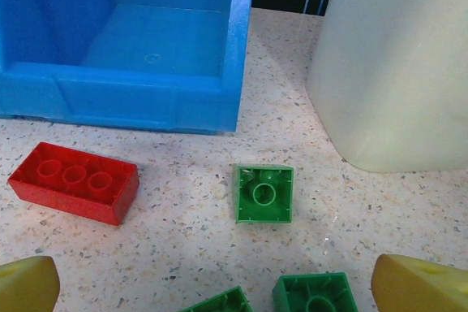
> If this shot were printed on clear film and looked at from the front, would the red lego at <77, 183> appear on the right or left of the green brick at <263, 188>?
left
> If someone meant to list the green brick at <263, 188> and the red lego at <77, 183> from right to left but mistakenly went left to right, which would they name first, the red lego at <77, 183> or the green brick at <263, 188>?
the red lego
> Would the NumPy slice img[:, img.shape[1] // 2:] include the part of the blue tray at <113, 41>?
no
